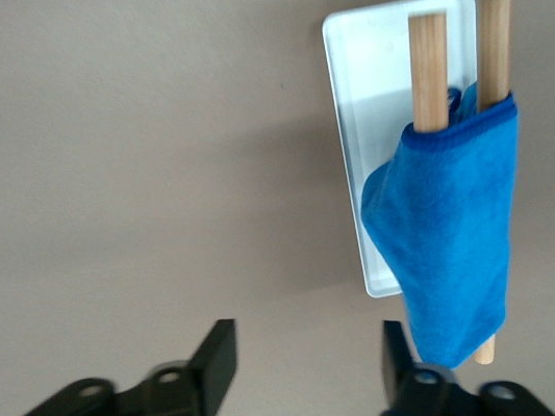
### My fingers vs the towel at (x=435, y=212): how far apart, left to right?
60 millimeters to the right

### If we only count the gripper's forward direction, how far is the towel from the fingertips?
36 millimeters

### What's the image-vertical offset of the towel from the gripper's line in the wrist camera?
55 millimeters up

